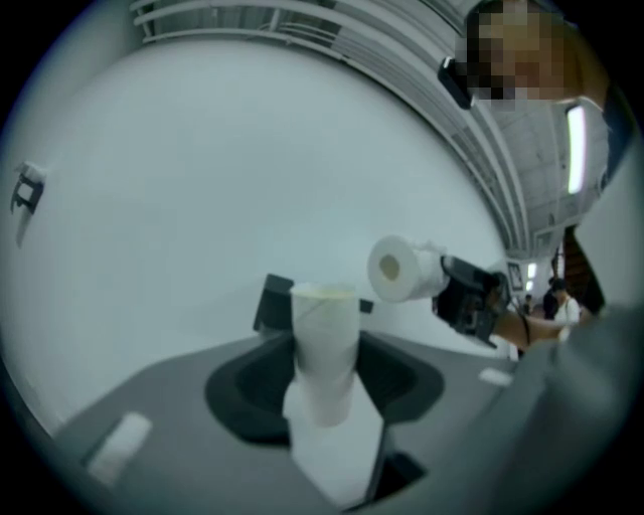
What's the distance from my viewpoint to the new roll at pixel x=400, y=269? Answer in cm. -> Roughly 18.1cm.
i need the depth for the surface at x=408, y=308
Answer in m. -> Roughly 0.381m.
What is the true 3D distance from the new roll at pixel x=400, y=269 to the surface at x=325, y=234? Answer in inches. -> Roughly 7.1in.
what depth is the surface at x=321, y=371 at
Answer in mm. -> Roughly 82mm.
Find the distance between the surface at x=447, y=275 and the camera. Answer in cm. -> Roughly 19.4cm.
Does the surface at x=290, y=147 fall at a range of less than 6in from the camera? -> No.
